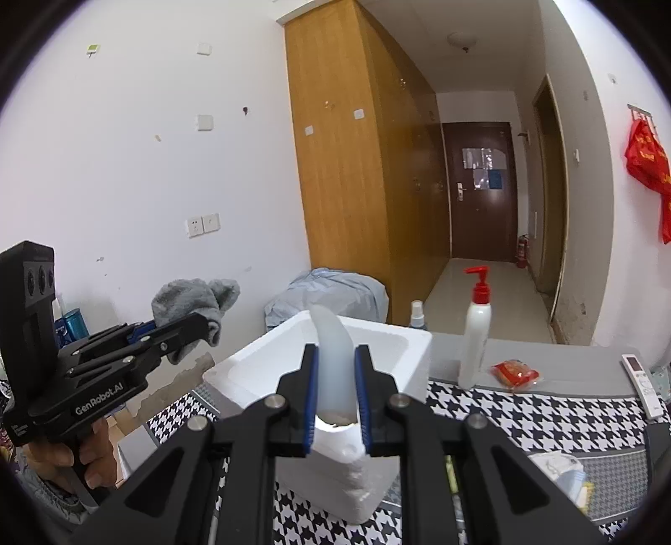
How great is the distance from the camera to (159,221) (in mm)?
899

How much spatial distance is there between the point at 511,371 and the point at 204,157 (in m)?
1.39

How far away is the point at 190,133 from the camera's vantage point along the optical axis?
0.92m

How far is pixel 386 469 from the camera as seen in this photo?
0.19 m

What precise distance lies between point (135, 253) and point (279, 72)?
145.8 cm

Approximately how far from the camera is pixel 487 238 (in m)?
3.24

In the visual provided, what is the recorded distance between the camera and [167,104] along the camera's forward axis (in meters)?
0.77

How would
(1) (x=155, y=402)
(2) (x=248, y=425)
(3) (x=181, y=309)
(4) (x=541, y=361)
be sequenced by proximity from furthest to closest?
(1) (x=155, y=402) > (4) (x=541, y=361) > (3) (x=181, y=309) > (2) (x=248, y=425)

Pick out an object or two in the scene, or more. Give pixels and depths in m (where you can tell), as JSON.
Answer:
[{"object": "curved white foam strip", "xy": [330, 359], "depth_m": 0.123}, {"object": "houndstooth-cloth table", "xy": [544, 415]}, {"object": "open white styrofoam box", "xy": [413, 347], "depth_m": 0.240}]

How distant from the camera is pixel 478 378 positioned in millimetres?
360

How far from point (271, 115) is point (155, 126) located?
2.489ft

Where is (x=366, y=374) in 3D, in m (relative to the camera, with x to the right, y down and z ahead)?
(0.012, 0.035, 0.098)

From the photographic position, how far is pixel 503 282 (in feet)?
8.29

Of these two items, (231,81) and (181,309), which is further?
(231,81)

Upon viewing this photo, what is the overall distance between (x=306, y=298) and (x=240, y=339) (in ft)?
1.46

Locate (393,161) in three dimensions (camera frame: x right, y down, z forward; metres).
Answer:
(0.359, -0.770, 1.441)

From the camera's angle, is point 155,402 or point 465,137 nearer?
point 155,402

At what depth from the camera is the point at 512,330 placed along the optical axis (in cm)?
167.6
